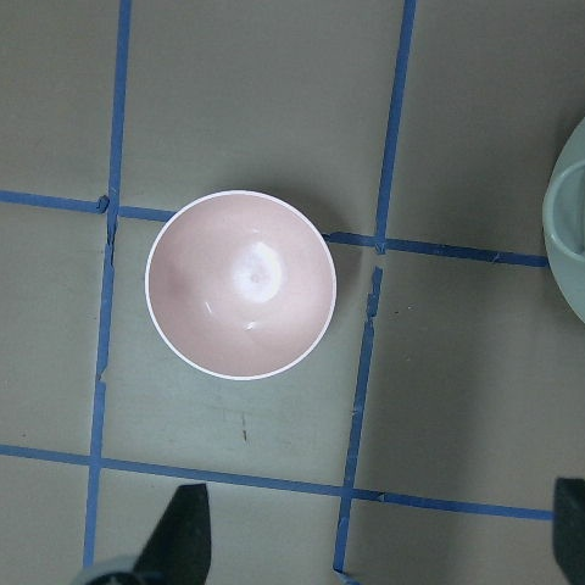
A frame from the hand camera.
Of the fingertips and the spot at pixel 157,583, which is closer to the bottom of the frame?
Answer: the spot at pixel 157,583
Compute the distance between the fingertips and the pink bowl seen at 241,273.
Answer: 35.8 cm
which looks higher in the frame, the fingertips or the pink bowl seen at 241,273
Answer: the pink bowl seen at 241,273
